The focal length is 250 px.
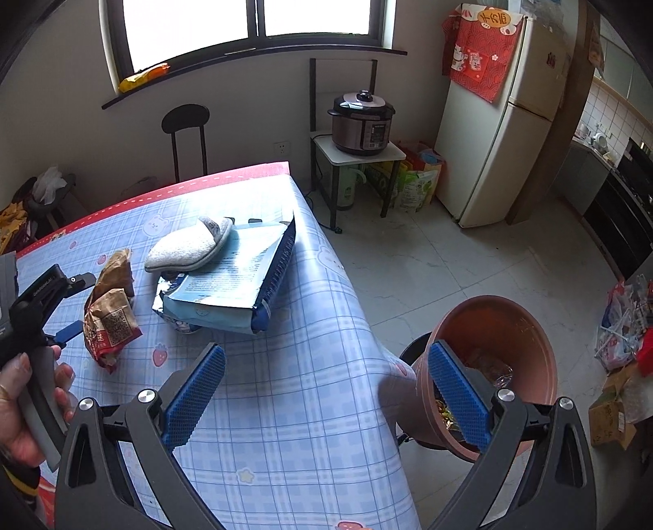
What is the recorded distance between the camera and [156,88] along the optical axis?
72.4 cm

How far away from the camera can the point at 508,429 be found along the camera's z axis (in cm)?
4.6

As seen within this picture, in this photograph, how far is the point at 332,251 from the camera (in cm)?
35.3

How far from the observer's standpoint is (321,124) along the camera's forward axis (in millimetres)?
1228

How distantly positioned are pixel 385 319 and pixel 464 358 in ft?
2.16

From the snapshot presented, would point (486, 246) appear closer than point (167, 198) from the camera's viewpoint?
No

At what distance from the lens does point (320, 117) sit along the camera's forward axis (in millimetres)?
1190

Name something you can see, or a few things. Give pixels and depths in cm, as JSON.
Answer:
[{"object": "pressure cooker", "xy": [361, 122], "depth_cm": 90.7}, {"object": "terracotta-coloured bin", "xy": [490, 367], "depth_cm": 38.6}, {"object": "white slipper", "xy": [188, 249], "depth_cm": 27.6}, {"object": "fridge", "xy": [502, 122], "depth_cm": 81.5}, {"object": "black stool", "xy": [186, 122], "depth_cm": 81.1}, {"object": "blue foil-lined bag", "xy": [233, 285], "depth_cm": 24.2}]

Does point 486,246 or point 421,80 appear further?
point 486,246

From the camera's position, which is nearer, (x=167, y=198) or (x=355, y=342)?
(x=355, y=342)

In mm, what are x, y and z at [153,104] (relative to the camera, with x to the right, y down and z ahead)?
(-814, -793, 778)

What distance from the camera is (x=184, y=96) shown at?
0.83m

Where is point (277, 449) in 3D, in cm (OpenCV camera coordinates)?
(-4.7, 17.8, 20.1)

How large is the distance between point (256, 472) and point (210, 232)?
26.9 cm

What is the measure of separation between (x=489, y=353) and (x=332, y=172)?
3.236ft

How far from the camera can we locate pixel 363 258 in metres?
1.27

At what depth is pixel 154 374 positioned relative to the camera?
0.792 feet

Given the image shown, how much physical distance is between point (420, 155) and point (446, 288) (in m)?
0.82
